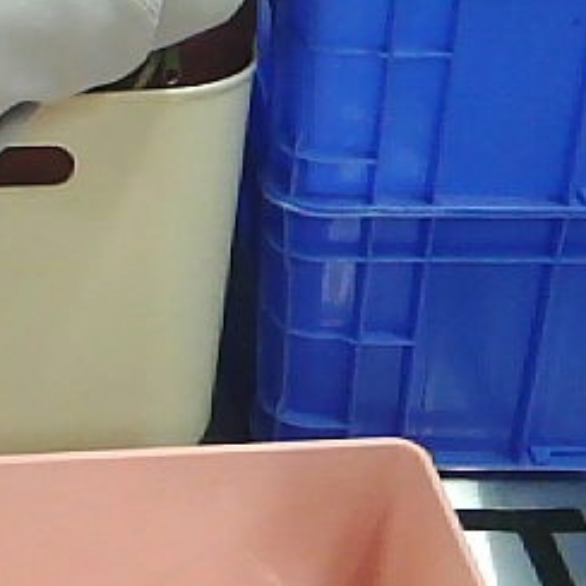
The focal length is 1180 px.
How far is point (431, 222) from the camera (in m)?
0.577
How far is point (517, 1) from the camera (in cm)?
53.8
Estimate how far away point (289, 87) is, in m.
0.583
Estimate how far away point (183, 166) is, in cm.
55.4
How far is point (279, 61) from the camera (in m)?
0.579
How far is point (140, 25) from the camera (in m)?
0.454
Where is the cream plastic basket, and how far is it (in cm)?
(94, 308), 58.6 cm
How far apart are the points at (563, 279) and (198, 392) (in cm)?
19.6
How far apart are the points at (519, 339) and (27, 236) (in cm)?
26.5
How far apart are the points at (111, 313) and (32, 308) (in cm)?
3.9
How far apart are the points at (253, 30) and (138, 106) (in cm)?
8.2
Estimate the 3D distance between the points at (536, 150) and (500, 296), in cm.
8.3
